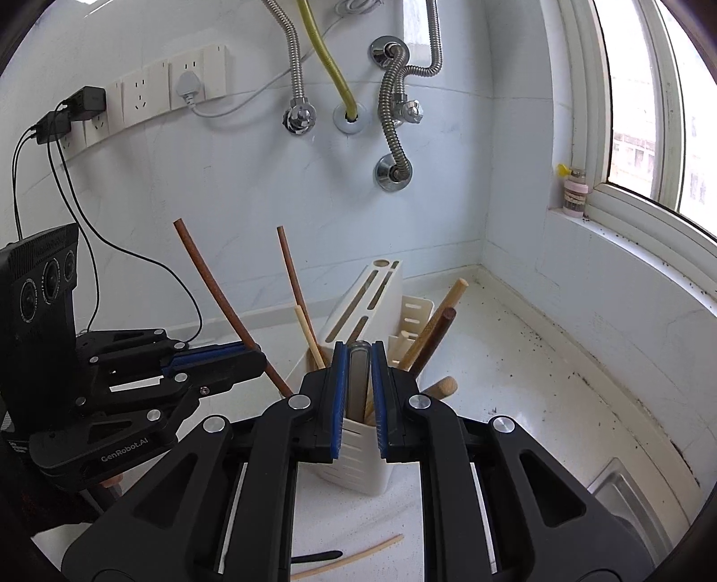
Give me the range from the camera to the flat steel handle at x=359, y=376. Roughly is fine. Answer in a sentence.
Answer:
It's roughly 0.13 metres from the lens.
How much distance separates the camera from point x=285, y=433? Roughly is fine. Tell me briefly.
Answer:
0.07 metres or so.
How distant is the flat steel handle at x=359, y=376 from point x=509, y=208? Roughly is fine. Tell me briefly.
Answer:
0.47 metres
